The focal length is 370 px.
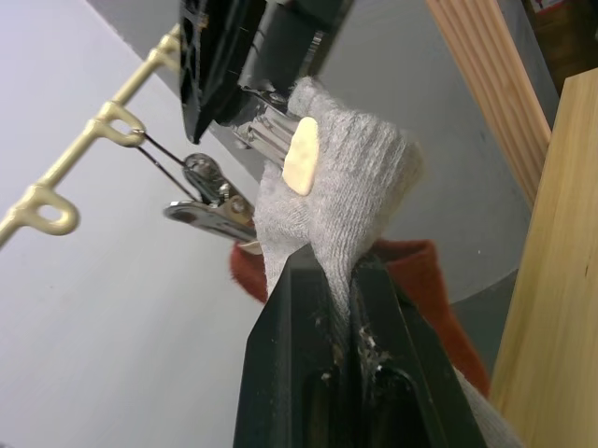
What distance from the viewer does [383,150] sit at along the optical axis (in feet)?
0.246

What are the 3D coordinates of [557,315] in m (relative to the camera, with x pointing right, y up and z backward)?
(0.161, -0.059, -0.218)

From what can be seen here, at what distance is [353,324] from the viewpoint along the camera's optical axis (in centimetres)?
6.7

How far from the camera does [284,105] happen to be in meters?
0.115

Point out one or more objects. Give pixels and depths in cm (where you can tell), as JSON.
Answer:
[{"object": "light grey sock", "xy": [347, 177], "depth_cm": 7.7}, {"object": "metal clip", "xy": [211, 190]}]

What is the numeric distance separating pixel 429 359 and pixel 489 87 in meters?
0.334

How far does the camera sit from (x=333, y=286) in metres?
0.074

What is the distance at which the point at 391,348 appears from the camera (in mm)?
60

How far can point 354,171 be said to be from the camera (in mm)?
76

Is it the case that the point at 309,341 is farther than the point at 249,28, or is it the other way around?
the point at 249,28

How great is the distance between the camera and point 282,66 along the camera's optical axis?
113mm

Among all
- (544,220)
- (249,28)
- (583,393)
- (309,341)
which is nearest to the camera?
(309,341)

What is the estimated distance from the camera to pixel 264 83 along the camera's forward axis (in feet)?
0.386

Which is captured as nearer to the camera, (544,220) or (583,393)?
(583,393)

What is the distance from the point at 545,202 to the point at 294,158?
0.275 meters

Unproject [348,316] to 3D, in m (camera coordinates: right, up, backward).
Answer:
(0.011, -0.019, -0.070)
